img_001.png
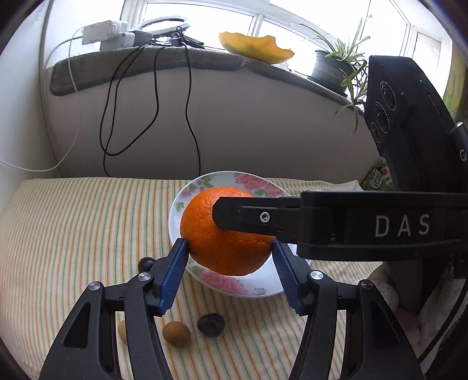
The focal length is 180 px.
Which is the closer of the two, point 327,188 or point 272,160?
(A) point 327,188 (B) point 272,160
(A) point 327,188
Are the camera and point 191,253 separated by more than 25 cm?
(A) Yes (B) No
(B) No
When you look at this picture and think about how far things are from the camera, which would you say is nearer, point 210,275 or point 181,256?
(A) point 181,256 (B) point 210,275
(A) point 181,256
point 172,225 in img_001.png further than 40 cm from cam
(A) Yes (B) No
(B) No
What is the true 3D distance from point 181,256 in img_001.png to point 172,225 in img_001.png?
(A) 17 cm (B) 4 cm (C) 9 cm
(C) 9 cm
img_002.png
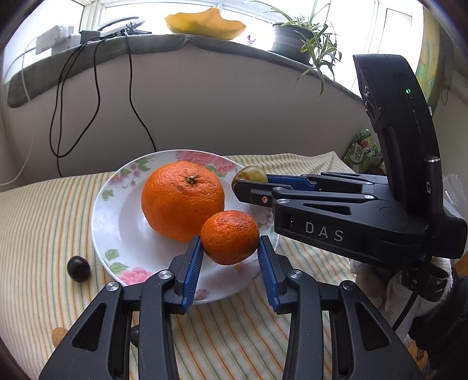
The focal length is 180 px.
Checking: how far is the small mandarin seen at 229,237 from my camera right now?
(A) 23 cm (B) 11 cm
(B) 11 cm
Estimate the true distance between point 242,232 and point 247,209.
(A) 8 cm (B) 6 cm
(A) 8 cm
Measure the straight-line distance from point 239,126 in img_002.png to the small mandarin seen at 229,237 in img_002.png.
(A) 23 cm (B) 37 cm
(B) 37 cm
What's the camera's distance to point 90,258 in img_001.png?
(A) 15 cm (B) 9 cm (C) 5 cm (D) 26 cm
(A) 15 cm
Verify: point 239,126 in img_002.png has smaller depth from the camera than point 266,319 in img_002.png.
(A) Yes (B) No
(B) No
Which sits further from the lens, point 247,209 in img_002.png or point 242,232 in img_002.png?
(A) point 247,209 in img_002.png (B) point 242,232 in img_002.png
(A) point 247,209 in img_002.png
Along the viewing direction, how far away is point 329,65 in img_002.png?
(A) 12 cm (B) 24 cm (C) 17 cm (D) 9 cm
(B) 24 cm
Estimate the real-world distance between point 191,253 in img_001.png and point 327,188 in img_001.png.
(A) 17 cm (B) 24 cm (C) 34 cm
(C) 34 cm
